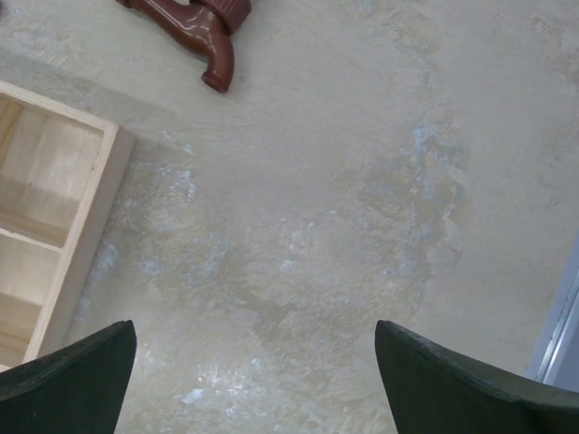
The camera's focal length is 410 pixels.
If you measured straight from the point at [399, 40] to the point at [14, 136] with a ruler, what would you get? ~28.5 cm
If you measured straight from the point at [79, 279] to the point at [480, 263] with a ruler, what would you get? ~29.7 cm
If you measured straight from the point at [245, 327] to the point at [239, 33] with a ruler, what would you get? ~21.4 cm
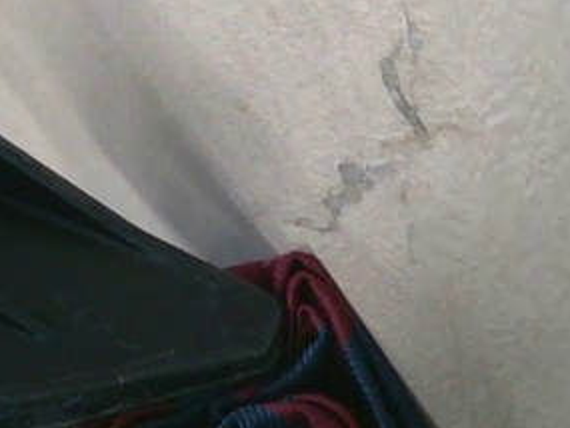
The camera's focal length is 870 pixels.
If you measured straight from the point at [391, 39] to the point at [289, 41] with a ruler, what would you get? ~2.3 cm
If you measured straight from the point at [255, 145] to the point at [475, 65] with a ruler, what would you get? ~5.5 cm
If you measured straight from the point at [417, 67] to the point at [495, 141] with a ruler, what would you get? ~1.5 cm
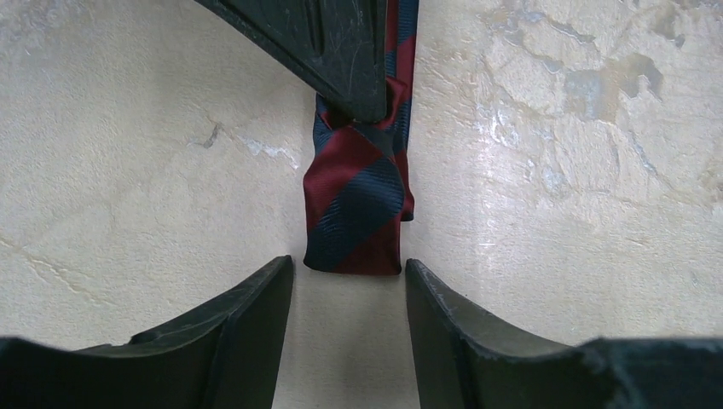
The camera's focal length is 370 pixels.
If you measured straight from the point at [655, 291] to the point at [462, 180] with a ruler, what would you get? ~9.6 cm
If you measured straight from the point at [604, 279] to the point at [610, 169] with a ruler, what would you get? ~4.8 cm
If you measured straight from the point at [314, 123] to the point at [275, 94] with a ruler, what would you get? ~3.0 cm
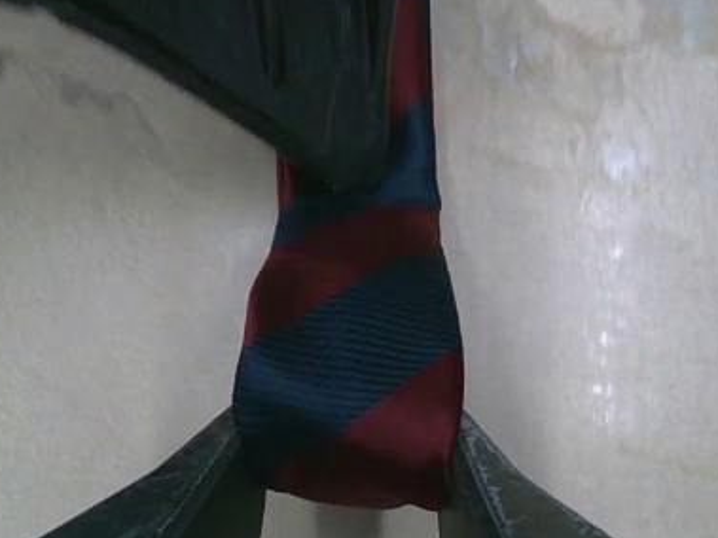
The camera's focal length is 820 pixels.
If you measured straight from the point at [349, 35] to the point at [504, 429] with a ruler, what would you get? ~9.3 cm
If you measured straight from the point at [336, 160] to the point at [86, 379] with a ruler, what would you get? ~7.6 cm
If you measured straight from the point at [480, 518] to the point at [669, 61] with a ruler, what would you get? ~15.2 cm
